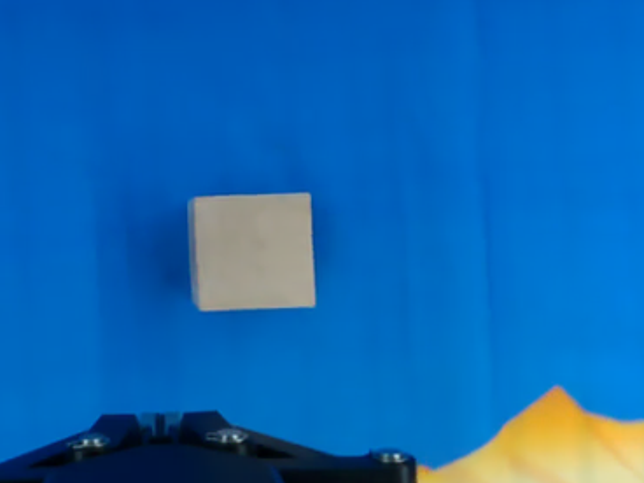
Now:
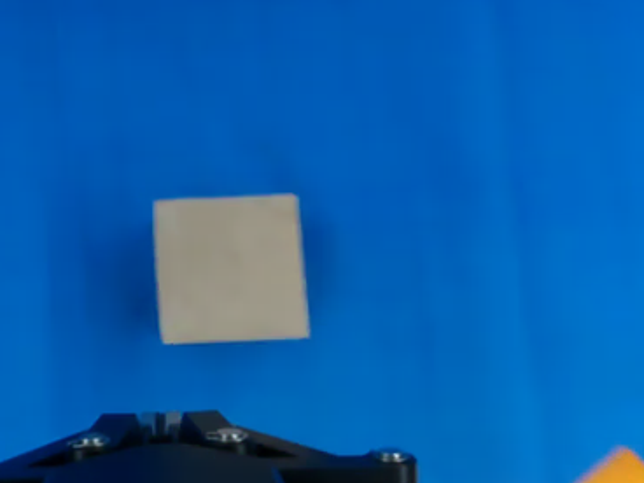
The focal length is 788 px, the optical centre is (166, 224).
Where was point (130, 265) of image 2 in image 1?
[167, 243]
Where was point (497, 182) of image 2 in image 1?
[464, 177]
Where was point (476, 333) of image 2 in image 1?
[443, 298]
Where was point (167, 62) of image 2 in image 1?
[197, 74]
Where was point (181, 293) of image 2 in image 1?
[217, 273]
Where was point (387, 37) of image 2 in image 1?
[379, 55]
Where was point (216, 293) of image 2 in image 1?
[244, 273]
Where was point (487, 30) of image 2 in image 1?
[460, 50]
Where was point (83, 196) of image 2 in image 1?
[128, 187]
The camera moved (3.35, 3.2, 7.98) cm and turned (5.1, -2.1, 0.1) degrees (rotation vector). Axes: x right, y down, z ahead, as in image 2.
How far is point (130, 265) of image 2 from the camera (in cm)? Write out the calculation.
In image 1: (167, 243)
Lens distortion: small
Corrected for the turn = (167, 243) rotated by (-5.1, 2.1, -0.1) degrees = (196, 314)
Shift in x = 196 - 130 = 66 px
Pixels from centre = 196 - 166 = 30 px
Depth = (focal length * move right - pixels from centre * move ahead) / shift = (788 * 3.35 - 30 * 7.98) / 66 = (2639.8 - 239.4) / 66 = 2400.4 / 66 = 36.4 cm
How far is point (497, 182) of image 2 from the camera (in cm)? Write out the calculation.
In image 1: (464, 177)
Lens distortion: small
Corrected for the turn = (464, 177) rotated by (-5.1, 2.1, -0.1) degrees = (497, 246)
Shift in y = 246 - 182 = 64 px
Pixels from centre = 246 - 224 = 22 px
Depth = (focal length * move down - pixels from centre * move ahead) / shift = (788 * 3.2 - 22 * 7.98) / 64 = (2521.6 - 175.56) / 64 = 2346.04 / 64 = 36.7 cm
